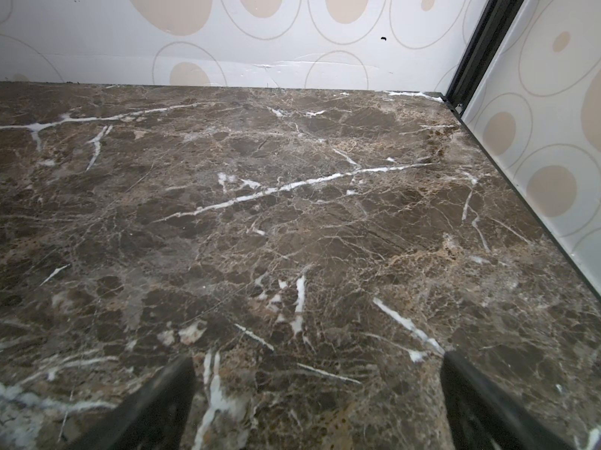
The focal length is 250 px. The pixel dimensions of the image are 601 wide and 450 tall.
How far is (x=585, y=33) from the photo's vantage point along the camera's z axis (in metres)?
0.25

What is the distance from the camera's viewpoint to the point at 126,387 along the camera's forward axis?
0.489 feet

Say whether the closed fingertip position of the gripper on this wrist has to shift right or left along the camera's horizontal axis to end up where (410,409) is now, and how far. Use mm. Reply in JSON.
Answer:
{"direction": "right", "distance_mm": 59}

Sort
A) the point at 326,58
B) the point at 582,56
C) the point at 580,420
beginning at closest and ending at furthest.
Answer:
the point at 580,420
the point at 582,56
the point at 326,58

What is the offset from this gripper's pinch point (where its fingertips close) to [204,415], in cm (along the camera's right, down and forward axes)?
(-5.7, 4.7, 4.7)

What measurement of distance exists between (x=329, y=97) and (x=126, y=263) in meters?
0.30

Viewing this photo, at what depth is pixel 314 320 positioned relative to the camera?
17.1 cm

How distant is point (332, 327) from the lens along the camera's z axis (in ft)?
0.55

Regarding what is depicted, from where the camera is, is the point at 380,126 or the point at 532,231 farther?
the point at 380,126

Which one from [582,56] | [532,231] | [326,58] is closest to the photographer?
[532,231]

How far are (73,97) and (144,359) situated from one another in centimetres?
33.3

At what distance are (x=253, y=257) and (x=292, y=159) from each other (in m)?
0.12

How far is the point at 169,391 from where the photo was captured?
0.08m

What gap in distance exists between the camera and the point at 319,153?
0.911 feet

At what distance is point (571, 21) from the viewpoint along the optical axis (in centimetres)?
25.8

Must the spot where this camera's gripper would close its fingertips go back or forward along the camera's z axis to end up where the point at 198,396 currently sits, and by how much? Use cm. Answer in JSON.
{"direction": "forward", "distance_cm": 5.2}

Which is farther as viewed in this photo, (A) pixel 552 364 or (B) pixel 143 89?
(B) pixel 143 89

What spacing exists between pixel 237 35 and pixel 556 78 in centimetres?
40.4

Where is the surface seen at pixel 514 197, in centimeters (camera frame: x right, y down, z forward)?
(22.2, -2.7, 24.6)

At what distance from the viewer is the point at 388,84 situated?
40.5 cm

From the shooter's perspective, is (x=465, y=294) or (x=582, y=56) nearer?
(x=465, y=294)

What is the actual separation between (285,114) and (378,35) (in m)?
0.19

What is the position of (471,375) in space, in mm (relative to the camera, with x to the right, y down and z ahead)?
(52, 43, 74)

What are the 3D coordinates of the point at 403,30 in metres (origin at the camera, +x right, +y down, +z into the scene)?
(0.150, -0.264, 0.352)

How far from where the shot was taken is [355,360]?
157mm

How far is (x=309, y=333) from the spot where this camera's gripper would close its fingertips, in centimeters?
7.4
